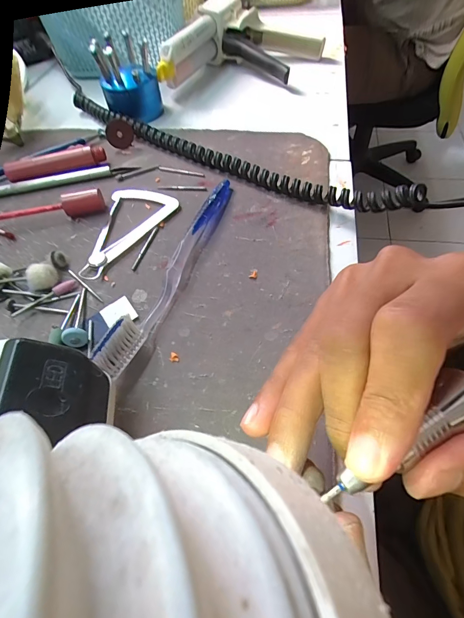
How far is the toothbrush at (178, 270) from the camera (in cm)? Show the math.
Opposite edges: (231, 191), (98, 368)
True size across the view ≈ 14.9 cm
Apparent size = √((231 − 98)² + (368 − 191)²) = 221 px
Focal length ≈ 340 px
Depth = focal length × true size / apparent size = 340 × 14.9 / 221 = 22.9 cm
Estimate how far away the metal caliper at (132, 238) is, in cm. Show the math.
Opposite edges: (79, 275), (172, 196)
True size across the view ≈ 9.4 cm
Apparent size = √((172 − 79)² + (275 − 196)²) = 122 px
Depth = focal length × true size / apparent size = 340 × 9.4 / 122 = 26.2 cm
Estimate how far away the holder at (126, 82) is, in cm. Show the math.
Opposite edges: (121, 31), (150, 122)
True size across the view ≈ 9.9 cm
Apparent size = √((150 − 121)² + (122 − 31)²) = 96 px
Depth = focal length × true size / apparent size = 340 × 9.9 / 96 = 35.1 cm
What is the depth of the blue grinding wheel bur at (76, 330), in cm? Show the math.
Opposite edges: (82, 288), (82, 349)
True size across the view ≈ 3.9 cm
Apparent size = 349 − 288 = 61 px
Depth = focal length × true size / apparent size = 340 × 3.9 / 61 = 21.7 cm
